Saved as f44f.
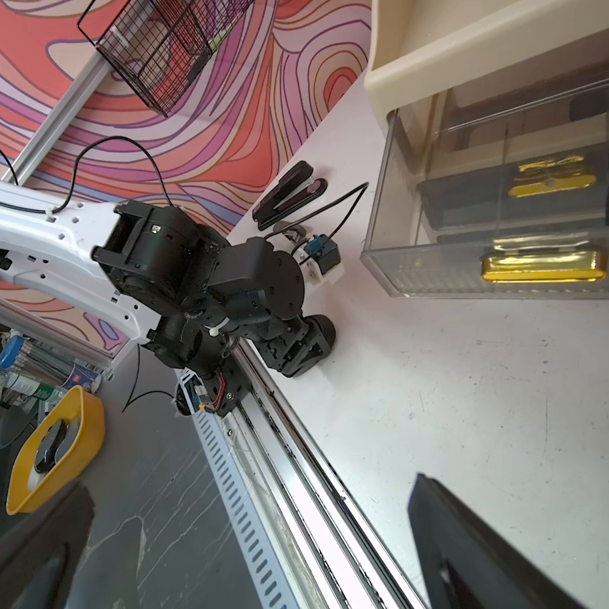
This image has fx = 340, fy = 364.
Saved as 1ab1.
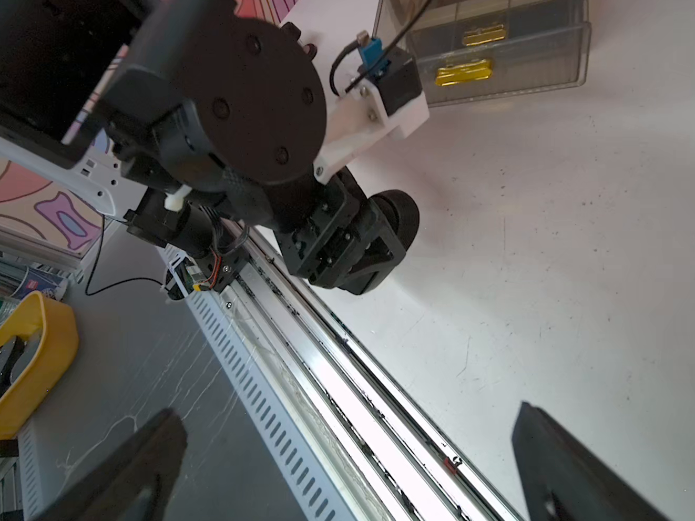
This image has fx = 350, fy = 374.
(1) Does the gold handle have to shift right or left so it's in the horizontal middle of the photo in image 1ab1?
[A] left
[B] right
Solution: [A]
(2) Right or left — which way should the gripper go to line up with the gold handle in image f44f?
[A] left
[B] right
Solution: [B]
